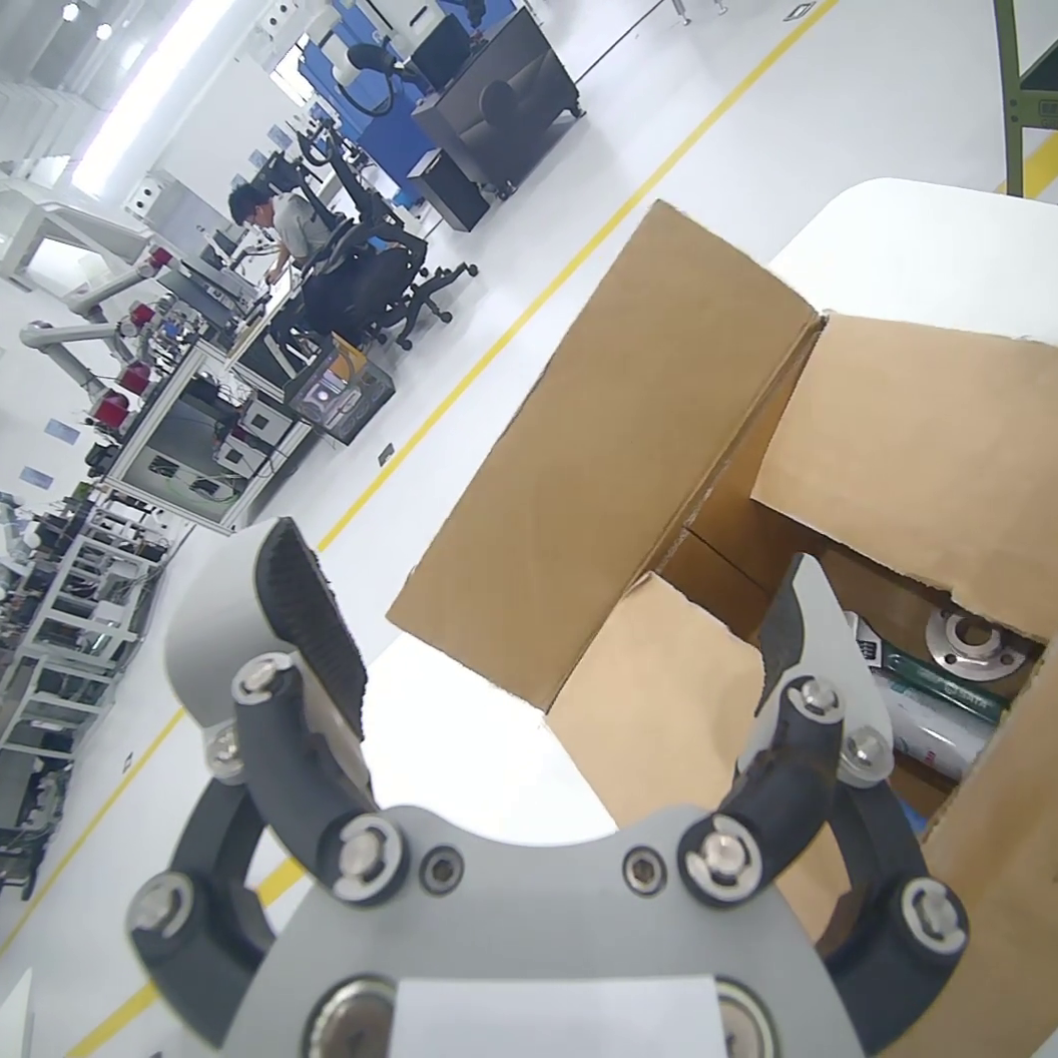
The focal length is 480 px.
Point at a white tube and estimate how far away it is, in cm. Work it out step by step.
Position in the image: (934, 732)
Edges: (907, 754), (934, 698)
Apparent size = √((934 − 907)² + (754 − 698)²) = 62 px
Real size ≈ 4.1 cm
Distance = focal length × real size ÷ apparent size = 480 × 4.1 ÷ 62 = 31.7 cm
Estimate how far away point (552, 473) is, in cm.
30.1
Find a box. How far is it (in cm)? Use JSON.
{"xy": [702, 431], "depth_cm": 29.8}
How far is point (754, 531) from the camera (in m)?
0.331
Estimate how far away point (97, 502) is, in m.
4.460
